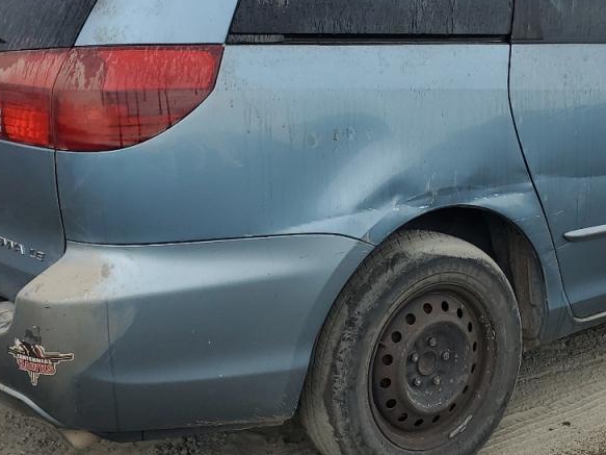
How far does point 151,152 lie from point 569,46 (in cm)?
135

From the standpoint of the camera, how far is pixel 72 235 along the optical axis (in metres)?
2.37

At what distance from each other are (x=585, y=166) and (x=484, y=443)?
898 mm

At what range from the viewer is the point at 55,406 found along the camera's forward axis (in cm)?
246

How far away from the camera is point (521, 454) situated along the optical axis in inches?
120

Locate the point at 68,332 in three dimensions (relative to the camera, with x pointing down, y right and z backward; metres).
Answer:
(0.23, -0.52, -2.34)

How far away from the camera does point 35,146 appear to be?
2370mm

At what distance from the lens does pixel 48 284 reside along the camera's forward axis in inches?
93.2

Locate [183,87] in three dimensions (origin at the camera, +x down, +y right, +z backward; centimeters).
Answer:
(-33, -28, -232)

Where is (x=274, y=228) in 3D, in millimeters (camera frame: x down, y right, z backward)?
(1, -65, -2421)

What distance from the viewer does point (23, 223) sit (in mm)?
2480

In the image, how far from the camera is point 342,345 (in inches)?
102

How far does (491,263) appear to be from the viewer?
2.80m

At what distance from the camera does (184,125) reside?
2317 millimetres

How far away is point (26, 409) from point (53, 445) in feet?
2.57

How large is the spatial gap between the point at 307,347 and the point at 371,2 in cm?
92

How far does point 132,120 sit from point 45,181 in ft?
0.86

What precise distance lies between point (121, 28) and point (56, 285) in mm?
607
